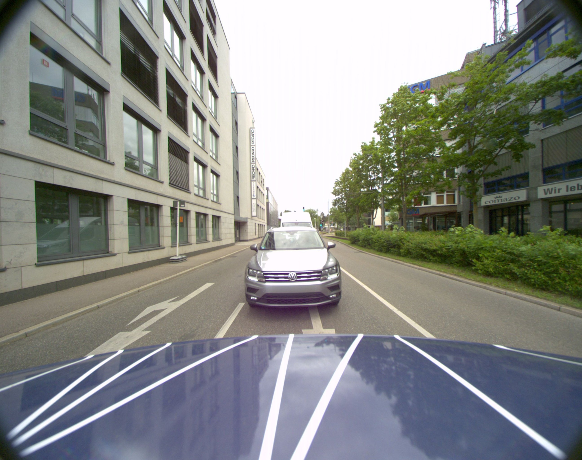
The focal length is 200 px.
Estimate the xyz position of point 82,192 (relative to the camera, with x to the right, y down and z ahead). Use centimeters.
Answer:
(-614, -116, 598)

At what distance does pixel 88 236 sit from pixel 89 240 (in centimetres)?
13

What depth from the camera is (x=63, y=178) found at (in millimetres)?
5492

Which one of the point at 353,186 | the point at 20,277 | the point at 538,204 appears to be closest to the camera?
the point at 20,277

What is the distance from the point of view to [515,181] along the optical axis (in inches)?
555

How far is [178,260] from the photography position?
32.2ft

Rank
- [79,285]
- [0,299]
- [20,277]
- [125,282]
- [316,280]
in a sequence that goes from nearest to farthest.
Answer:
[316,280]
[0,299]
[20,277]
[79,285]
[125,282]

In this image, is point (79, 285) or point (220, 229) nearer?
point (79, 285)

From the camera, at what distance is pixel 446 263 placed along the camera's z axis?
7702mm

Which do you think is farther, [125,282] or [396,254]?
[396,254]

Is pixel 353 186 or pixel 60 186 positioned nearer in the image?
pixel 60 186

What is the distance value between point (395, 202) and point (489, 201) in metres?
7.51

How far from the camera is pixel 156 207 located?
371 inches

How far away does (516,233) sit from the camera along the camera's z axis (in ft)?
53.7

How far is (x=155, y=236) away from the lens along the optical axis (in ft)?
31.2

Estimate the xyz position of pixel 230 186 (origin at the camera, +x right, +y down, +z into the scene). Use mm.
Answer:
(-6159, -4524, 20387)

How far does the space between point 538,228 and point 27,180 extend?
2301cm

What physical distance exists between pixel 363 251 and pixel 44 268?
14.9 metres

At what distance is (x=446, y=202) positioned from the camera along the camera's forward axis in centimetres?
2693

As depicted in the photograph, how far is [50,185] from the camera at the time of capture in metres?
5.18

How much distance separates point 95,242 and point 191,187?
668 centimetres

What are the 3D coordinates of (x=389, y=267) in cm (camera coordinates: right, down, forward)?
(440, 158, 922)

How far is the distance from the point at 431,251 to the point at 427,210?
23982 mm
